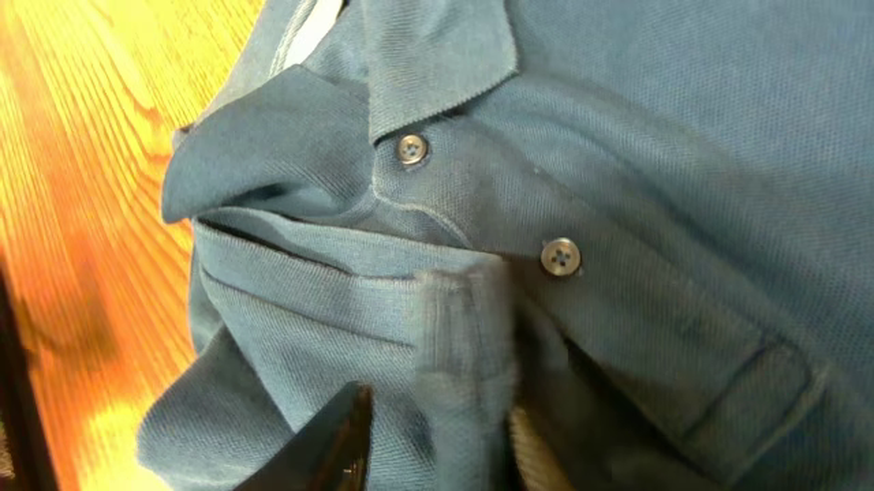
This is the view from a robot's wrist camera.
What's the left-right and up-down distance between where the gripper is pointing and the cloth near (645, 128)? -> 5.7cm right and 5.0cm up, then it's aligned.
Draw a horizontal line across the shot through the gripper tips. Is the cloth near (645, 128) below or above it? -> In the shot, the cloth near (645, 128) is above the gripper tips.
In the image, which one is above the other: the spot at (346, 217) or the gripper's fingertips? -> In the image, the spot at (346, 217) is above the gripper's fingertips.
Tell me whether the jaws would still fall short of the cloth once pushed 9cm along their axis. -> no
